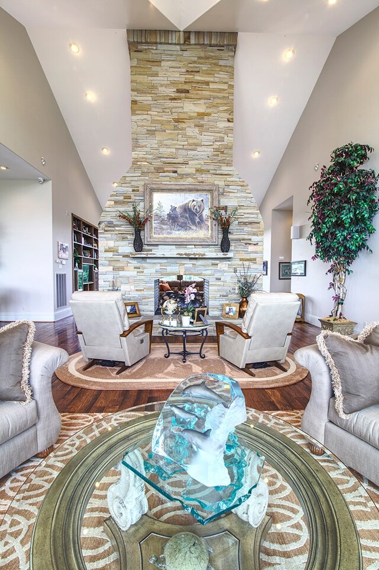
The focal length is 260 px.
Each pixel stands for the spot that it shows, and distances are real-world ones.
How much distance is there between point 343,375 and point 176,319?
239 centimetres

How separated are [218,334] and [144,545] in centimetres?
277

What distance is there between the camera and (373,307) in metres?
4.14

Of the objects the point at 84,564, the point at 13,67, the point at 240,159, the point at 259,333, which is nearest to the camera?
the point at 84,564

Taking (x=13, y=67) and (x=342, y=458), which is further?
(x=13, y=67)

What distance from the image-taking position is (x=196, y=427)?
3.30ft

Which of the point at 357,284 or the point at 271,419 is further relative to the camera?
the point at 357,284

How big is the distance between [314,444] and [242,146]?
7.58 meters

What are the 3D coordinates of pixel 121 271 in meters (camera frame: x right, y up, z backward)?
(-1.38, 0.26, -5.33)

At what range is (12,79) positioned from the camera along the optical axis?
4645 mm

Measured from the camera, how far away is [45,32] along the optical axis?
16.0ft

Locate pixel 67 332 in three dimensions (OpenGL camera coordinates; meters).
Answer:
(-2.37, -0.92, -5.11)

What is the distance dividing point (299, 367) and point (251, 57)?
5977 millimetres

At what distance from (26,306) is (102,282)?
2.21 meters

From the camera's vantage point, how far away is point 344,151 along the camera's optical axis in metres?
4.13

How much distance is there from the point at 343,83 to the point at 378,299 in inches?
157

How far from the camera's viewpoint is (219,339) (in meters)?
3.57

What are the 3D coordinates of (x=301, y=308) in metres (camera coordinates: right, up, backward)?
(2.66, -0.56, -6.28)

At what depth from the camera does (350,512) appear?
80 cm

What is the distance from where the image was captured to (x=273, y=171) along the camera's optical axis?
27.2 ft

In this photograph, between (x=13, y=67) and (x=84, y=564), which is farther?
(x=13, y=67)

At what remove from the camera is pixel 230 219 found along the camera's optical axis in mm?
5277

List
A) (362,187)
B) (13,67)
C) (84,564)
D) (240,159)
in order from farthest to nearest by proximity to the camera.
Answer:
(240,159), (13,67), (362,187), (84,564)
